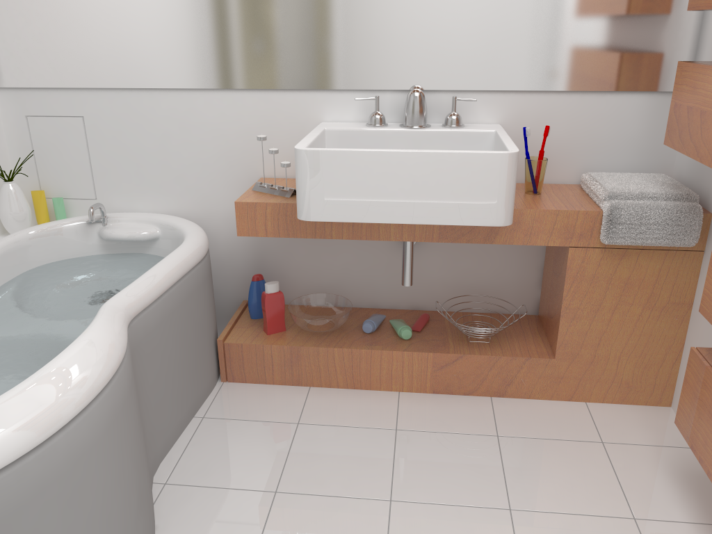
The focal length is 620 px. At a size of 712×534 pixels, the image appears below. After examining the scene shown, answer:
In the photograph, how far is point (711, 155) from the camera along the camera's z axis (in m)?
1.59

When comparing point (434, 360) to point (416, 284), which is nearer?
point (434, 360)

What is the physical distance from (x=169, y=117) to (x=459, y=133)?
1.10m

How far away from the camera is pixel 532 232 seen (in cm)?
200

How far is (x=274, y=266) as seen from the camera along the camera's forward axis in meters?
2.54

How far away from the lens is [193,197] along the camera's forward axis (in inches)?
97.1

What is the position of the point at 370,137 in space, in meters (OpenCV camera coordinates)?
(0.05, -0.46, 2.17)

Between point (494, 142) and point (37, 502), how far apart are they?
1694 millimetres

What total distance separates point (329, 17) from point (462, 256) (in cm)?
102

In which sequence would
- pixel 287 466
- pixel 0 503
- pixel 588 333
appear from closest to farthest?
1. pixel 0 503
2. pixel 287 466
3. pixel 588 333

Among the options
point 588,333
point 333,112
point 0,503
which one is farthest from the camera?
point 333,112

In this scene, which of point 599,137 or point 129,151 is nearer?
point 599,137

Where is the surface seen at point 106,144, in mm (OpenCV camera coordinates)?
(-981, -480, 2426)

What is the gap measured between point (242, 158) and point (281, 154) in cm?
16

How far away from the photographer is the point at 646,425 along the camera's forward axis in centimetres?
208

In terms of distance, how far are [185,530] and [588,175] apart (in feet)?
5.66

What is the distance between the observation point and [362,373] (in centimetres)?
226

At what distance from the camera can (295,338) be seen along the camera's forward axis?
230 centimetres

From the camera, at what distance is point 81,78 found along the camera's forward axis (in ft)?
7.65

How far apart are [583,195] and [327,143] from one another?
0.91 meters

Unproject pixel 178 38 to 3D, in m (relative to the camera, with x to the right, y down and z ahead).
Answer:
(-0.65, -0.83, 2.24)

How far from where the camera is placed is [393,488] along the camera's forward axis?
1.80 meters
